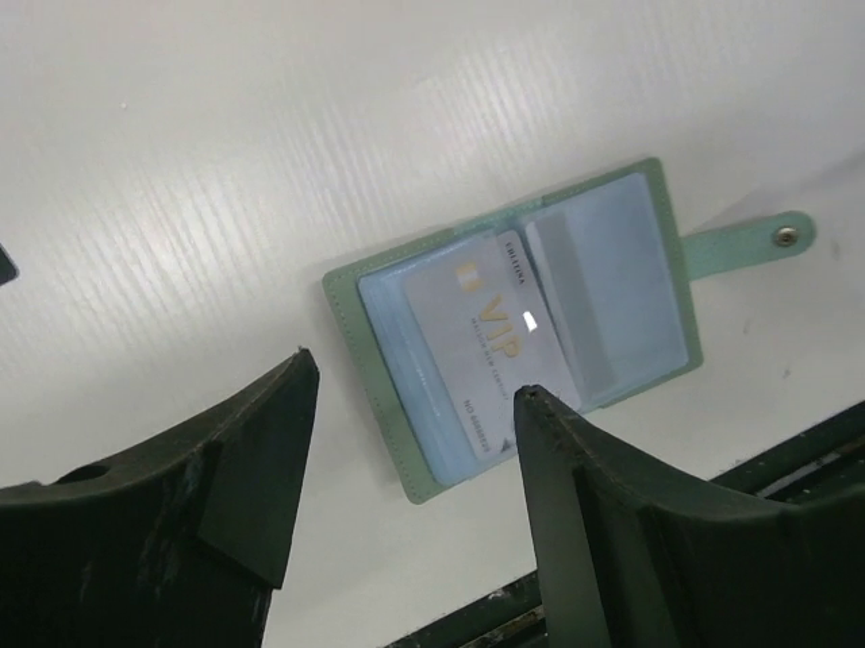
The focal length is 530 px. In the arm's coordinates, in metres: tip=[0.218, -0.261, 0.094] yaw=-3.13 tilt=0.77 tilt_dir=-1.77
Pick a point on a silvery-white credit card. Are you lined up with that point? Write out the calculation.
Silvery-white credit card: pixel (481, 316)
Where the gripper would land if it went straight down: (386, 352)
Offset right in the picture ≈ 0.040 m
Offset up in the picture ≈ 0.015 m
Picture right, in the arm's axes = (cos(yaw), sin(yaw)) = (cos(-3.13), sin(-3.13)) = (-1.000, -0.012)
Picture up, in the arm's axes = (-sin(yaw), cos(yaw)) = (0.012, -1.000)
Move = offset right × picture right + offset up × picture up = 0.040 × (-1.000, -0.012) + 0.015 × (0.012, -1.000) = (-0.040, -0.015) m
Target = tip + move = (0.218, -0.261) + (-0.040, -0.015) = (0.178, -0.276) m
Distance to move = √((-0.040)² + (-0.015)²) = 0.043 m
Lined up (within 0.02 m)? 0.043 ≥ 0.02, so no
